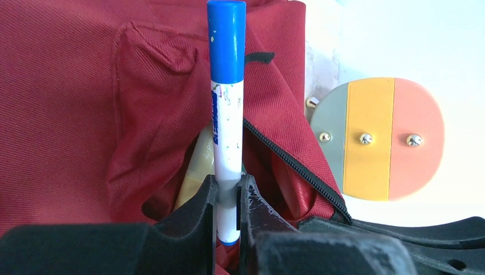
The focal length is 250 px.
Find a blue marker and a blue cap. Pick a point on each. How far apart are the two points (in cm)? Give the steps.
Blue marker: at (226, 168), depth ≈ 12.7 cm
Blue cap: at (225, 50), depth ≈ 9.8 cm
Difference in the image plane ≈ 5.1 cm
Depth difference = 12.7 - 9.8 = 2.9 cm
Distance = √(difference in the image plane² + depth difference²) = √(5.1² + 2.9²) = 5.9 cm
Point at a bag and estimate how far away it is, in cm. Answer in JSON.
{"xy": [105, 78], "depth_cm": 14.0}
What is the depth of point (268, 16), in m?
0.219
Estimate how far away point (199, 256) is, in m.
0.069
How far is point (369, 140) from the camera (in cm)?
44.4
